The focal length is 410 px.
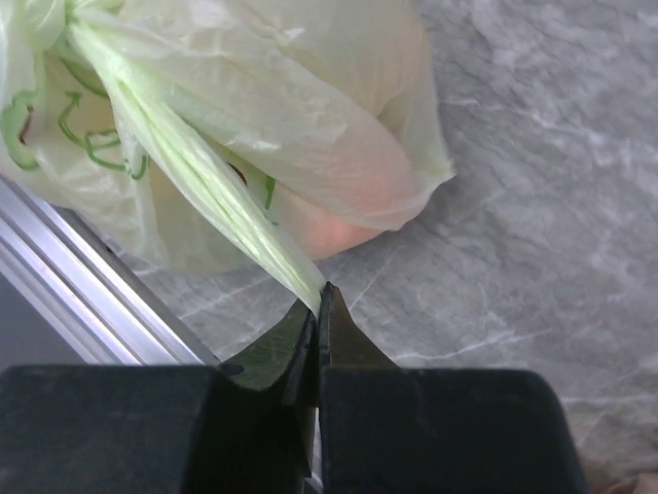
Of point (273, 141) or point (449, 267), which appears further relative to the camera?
point (449, 267)

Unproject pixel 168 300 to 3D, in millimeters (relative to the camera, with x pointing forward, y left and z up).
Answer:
(326, 137, -45)

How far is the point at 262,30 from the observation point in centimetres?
14.2

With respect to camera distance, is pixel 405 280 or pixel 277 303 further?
pixel 277 303

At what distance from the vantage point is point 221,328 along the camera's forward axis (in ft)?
1.041

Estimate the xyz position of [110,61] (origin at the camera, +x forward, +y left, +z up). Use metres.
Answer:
(0.126, 0.072, 0.058)

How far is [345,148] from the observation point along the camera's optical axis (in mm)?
160

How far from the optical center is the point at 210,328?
0.320m

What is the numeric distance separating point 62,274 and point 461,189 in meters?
0.338

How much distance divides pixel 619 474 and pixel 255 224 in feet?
0.962

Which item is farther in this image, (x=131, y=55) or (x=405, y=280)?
(x=405, y=280)

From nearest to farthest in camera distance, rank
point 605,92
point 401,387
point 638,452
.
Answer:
point 401,387 < point 605,92 < point 638,452

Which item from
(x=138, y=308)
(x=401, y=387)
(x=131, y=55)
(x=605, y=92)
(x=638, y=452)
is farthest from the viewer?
(x=138, y=308)

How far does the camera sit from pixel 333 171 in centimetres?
16.3

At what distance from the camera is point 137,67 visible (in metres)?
0.126

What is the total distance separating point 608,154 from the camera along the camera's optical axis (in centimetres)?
23.3

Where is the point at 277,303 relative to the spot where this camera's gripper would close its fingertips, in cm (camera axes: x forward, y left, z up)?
(15.3, 3.9, -2.5)

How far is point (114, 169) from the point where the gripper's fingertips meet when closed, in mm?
93

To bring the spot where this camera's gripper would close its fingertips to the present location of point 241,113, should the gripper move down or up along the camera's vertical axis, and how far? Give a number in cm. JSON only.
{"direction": "up", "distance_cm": 6.3}

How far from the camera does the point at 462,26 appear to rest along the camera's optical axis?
0.795 ft

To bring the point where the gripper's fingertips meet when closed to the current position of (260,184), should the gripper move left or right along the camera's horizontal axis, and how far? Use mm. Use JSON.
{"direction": "left", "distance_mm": 25}

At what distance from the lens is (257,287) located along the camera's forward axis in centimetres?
30.4

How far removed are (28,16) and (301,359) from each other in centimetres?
13.9

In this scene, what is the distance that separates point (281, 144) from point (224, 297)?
19.5 cm

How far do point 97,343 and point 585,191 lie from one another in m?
0.394

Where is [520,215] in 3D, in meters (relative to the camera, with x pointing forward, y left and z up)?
(0.250, -0.114, 0.018)

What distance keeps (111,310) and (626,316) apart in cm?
38.2
